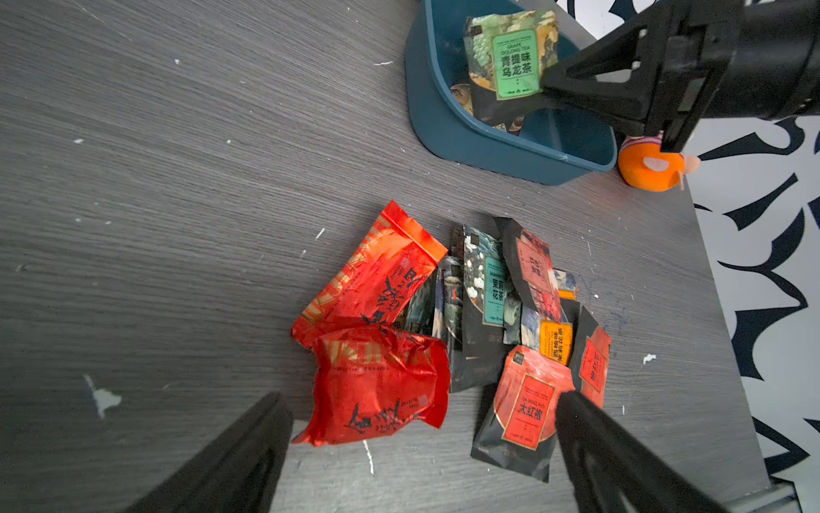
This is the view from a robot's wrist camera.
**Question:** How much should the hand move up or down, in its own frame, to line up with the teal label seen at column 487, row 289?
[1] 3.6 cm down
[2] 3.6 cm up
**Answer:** 1

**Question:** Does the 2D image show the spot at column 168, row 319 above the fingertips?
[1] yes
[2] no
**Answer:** 1

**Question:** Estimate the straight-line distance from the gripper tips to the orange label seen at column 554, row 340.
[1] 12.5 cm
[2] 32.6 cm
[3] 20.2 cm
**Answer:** 3

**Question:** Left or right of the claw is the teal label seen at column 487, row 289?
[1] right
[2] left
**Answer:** 1

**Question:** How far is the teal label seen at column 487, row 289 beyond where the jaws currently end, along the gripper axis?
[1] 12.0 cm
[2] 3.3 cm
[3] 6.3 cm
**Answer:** 1

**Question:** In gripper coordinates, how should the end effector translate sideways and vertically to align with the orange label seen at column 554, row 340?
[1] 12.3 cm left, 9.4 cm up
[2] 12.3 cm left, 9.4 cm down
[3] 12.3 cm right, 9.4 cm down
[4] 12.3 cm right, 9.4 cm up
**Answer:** 3

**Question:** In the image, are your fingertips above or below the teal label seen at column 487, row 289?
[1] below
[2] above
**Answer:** 1

